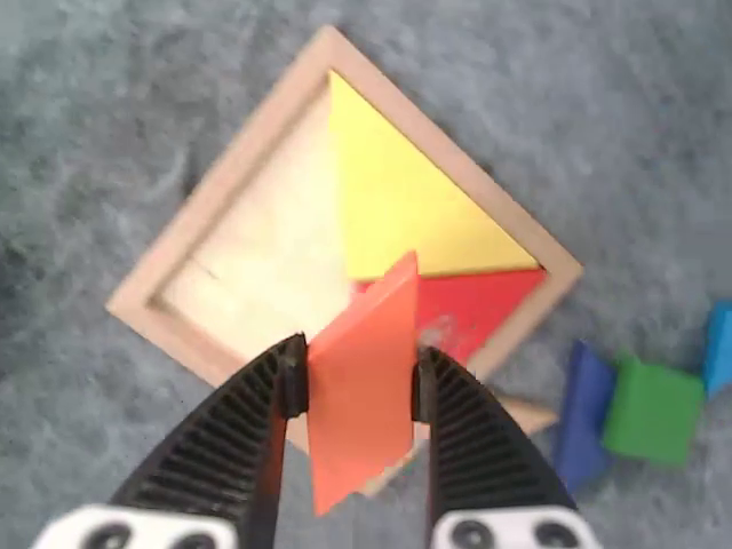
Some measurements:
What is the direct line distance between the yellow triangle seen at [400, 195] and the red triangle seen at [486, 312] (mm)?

54 millimetres

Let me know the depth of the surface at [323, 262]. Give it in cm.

19.0 centimetres

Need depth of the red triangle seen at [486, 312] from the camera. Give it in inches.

7.5 inches

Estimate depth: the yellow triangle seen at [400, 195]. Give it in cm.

18.0 centimetres

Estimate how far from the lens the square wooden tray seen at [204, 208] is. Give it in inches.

7.2 inches

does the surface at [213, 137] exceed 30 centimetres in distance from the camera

no

